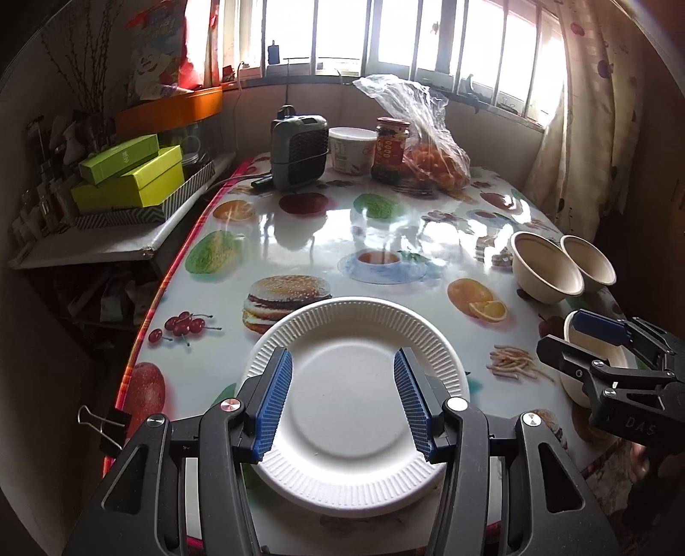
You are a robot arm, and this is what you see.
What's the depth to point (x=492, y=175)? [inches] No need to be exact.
About 24 inches.
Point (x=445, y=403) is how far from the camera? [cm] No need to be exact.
Its depth is about 7 centimeters.
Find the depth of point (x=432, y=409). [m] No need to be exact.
I'd estimate 0.07 meters.
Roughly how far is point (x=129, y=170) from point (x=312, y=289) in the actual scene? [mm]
Around 412 millimeters.
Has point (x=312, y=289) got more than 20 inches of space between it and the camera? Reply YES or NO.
NO
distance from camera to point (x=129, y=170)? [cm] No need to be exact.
About 32 centimeters from the camera.
